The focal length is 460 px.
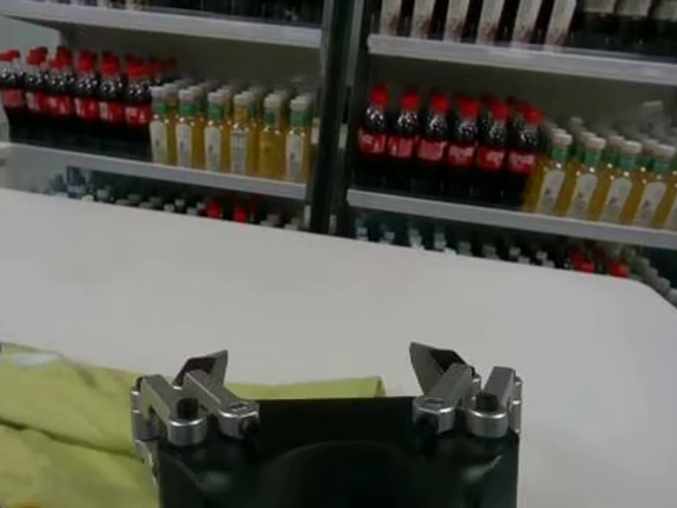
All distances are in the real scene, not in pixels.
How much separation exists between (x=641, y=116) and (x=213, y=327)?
4.626 ft

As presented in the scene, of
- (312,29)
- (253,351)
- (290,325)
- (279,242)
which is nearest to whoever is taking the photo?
(253,351)

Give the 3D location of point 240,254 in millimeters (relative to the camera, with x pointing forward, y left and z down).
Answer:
(588, 128, 1)

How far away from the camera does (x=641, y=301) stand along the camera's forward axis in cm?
61.0

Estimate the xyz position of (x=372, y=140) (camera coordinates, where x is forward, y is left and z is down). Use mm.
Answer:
(1120, -81, -275)

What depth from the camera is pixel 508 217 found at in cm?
113.4

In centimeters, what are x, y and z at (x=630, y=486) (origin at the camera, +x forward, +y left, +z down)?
(33.0, -20.5, 16.3)

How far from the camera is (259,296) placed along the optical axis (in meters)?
0.50

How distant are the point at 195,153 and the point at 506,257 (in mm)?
891

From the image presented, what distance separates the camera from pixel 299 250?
619 millimetres

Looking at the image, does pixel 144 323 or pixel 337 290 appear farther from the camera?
pixel 337 290

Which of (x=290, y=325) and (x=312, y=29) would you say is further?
(x=312, y=29)

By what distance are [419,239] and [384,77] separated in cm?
47.8

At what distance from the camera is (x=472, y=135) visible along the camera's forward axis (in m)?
1.11

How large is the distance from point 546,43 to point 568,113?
0.36 metres

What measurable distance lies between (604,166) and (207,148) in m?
0.97

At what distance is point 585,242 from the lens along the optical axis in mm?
1325

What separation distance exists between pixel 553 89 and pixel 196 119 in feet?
3.24

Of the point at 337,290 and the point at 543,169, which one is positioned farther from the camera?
the point at 543,169

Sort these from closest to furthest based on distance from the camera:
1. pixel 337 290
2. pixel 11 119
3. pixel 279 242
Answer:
pixel 337 290 → pixel 279 242 → pixel 11 119

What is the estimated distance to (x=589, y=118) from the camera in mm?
1349

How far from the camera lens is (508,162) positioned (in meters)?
1.12

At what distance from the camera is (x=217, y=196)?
139.7 cm
